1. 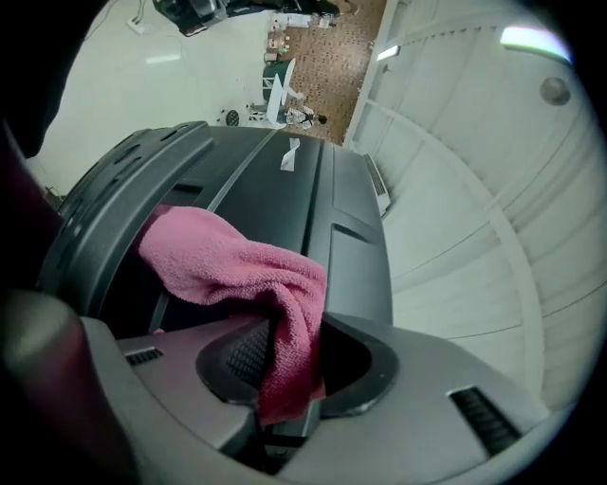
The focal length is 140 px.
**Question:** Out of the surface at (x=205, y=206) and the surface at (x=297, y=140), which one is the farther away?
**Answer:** The surface at (x=297, y=140).

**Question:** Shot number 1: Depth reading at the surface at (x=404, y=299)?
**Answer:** 1358 millimeters.

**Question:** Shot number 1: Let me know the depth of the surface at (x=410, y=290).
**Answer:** 1309 millimeters.

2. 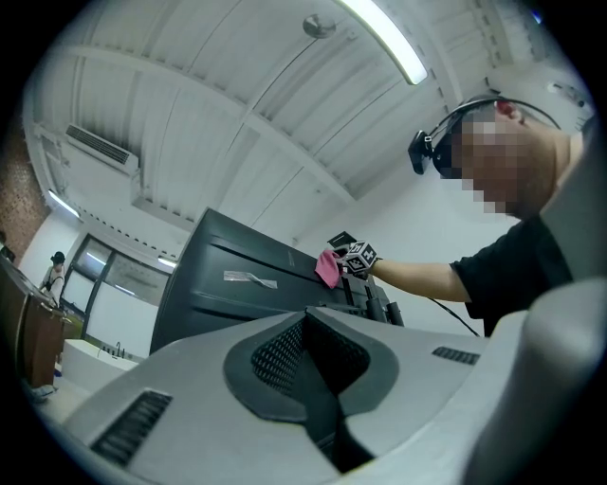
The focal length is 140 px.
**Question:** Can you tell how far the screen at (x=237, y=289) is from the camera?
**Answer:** 268 millimeters.

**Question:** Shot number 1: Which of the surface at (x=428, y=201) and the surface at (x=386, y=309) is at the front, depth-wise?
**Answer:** The surface at (x=386, y=309).

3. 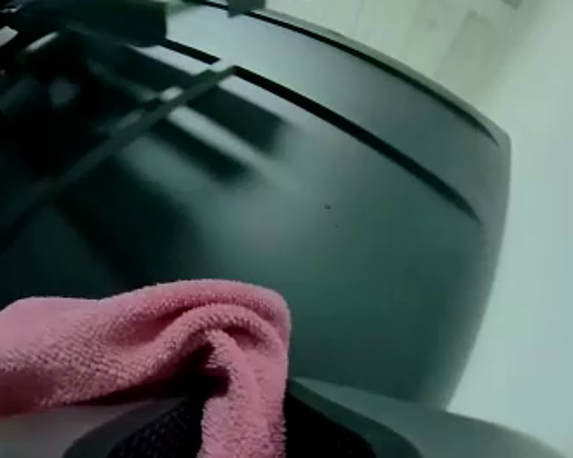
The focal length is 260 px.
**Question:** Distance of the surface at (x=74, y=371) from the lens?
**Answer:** 61 millimeters.

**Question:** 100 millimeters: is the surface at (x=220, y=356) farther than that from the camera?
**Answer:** No.

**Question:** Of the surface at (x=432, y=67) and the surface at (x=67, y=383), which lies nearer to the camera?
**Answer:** The surface at (x=67, y=383).

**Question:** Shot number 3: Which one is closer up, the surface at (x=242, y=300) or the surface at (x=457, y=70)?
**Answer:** The surface at (x=242, y=300).

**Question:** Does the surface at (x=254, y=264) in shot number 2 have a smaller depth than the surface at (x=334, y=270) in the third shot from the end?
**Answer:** No.

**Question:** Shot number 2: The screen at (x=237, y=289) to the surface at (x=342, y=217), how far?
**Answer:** 1608 millimeters.

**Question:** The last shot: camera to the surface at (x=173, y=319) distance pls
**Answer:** 82 millimeters.

